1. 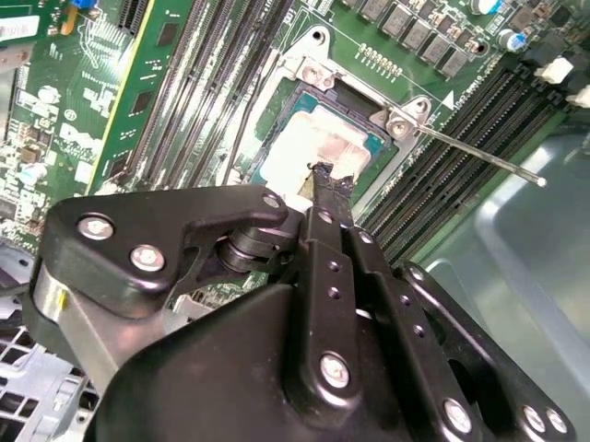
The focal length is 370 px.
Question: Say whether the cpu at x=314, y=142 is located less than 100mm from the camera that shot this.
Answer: No

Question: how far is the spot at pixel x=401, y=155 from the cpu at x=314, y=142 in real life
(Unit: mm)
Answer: Around 44mm

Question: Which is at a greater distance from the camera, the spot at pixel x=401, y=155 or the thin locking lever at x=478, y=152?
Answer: The spot at pixel x=401, y=155

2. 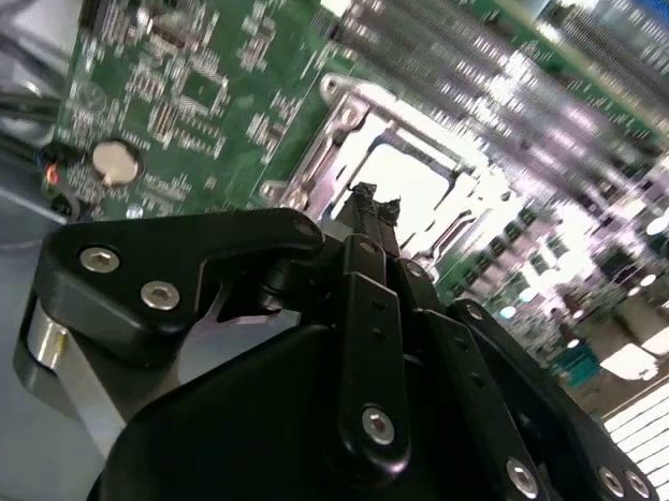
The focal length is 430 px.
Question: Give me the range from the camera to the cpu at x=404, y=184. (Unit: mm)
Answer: Around 187mm

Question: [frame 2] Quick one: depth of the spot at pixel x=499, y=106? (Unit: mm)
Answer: Around 173mm

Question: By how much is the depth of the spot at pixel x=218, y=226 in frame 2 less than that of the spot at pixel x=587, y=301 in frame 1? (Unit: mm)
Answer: 35mm

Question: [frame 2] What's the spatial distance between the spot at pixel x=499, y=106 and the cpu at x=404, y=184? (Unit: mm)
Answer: Around 49mm

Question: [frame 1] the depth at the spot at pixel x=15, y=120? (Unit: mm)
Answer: Around 172mm

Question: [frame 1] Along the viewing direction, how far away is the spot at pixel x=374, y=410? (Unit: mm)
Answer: Around 68mm

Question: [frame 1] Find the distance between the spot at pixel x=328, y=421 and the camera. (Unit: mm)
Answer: Around 59mm

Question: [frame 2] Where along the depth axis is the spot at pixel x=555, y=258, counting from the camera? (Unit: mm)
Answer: Around 211mm

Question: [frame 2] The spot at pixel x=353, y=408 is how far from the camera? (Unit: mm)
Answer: Around 63mm

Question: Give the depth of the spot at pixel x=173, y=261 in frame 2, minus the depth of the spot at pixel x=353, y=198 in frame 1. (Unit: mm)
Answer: -112mm

